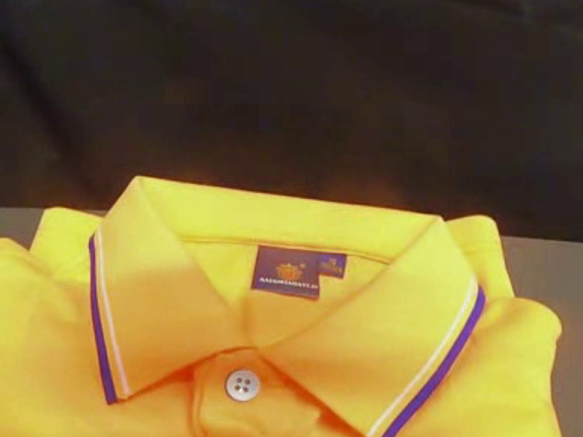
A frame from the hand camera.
Taking 360 mm as the threshold, is the folded yellow polo shirt at 235,427 beyond it from the camera?
Answer: No
Figure out whether the spot at pixel 543,86 or the spot at pixel 193,341 is nearer the camera.
Answer: The spot at pixel 193,341
Depth reading at the spot at pixel 244,23? (in millimetres)
Answer: Approx. 585 mm
Depth to the spot at pixel 547,116, please. (in millimetres)
Answer: Approx. 654 mm
